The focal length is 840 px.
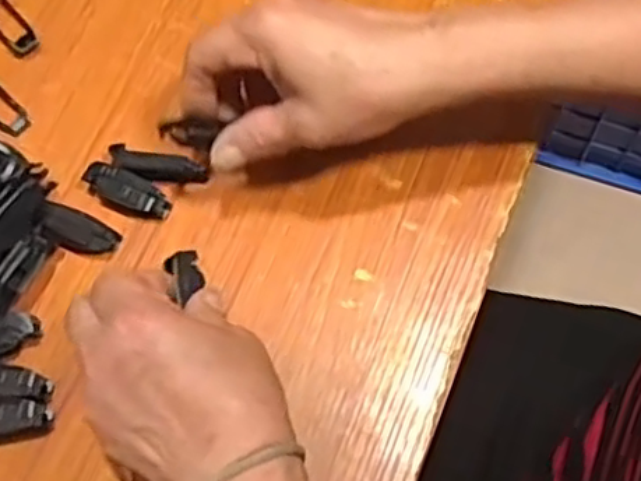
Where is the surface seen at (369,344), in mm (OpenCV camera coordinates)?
(25, 54, 438)

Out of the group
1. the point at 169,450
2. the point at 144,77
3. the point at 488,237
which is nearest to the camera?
the point at 169,450

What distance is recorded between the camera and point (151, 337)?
0.36m

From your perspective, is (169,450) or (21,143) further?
(21,143)

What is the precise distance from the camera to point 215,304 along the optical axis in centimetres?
42.8

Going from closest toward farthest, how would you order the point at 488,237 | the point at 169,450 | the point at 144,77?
the point at 169,450 → the point at 488,237 → the point at 144,77

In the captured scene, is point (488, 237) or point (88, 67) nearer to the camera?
point (488, 237)

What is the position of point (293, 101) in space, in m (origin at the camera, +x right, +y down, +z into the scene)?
(-0.012, -0.065, 0.394)

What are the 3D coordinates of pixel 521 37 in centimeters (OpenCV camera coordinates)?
(9.0, -9.1, 37.5)

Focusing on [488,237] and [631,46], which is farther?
[488,237]

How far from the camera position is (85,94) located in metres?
0.51

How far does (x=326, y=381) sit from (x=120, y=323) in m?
0.12

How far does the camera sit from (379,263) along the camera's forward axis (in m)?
0.46

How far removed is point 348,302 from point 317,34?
14.3cm

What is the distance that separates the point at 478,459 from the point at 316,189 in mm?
251

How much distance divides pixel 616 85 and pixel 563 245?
0.64m

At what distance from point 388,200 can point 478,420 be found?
0.709 ft

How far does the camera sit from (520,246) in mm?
1003

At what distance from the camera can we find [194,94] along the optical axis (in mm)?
428

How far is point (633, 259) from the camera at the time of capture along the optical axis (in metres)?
0.99

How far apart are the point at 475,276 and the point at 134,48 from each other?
246 millimetres

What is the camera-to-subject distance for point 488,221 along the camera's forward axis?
45.6 cm

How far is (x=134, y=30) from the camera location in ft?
1.70
